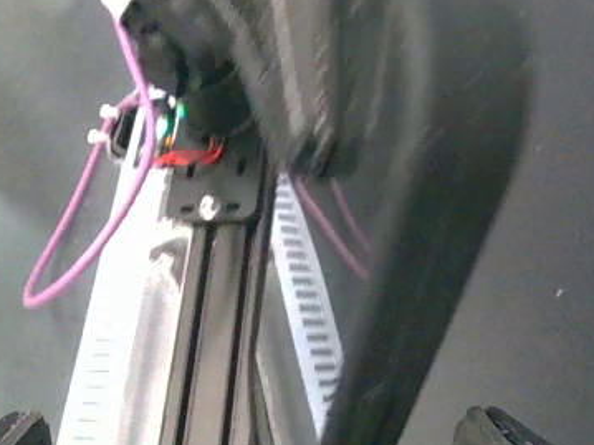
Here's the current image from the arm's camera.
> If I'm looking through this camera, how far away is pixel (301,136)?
Somewhere near 9.2 cm.
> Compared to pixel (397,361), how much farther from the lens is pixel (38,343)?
My estimate is 36.3 cm.
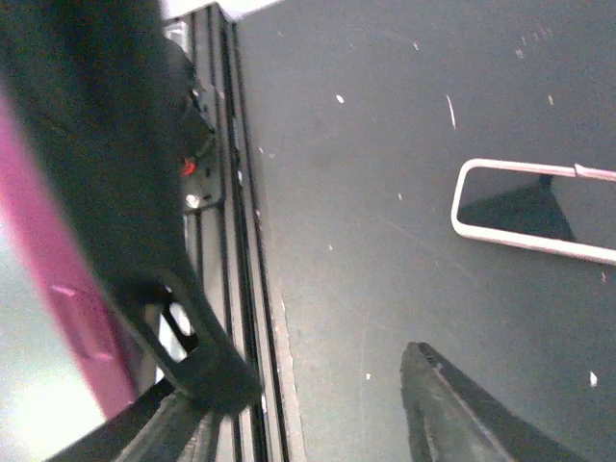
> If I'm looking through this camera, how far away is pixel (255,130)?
Somewhere near 47.9 cm.
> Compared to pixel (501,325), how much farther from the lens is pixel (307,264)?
My estimate is 7.5 cm.
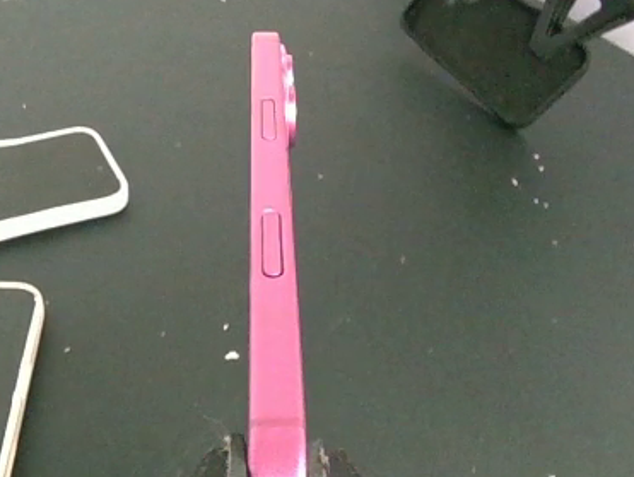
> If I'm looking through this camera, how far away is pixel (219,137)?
Somewhere near 45.4 cm.
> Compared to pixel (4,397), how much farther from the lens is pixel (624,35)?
My estimate is 43.3 cm.
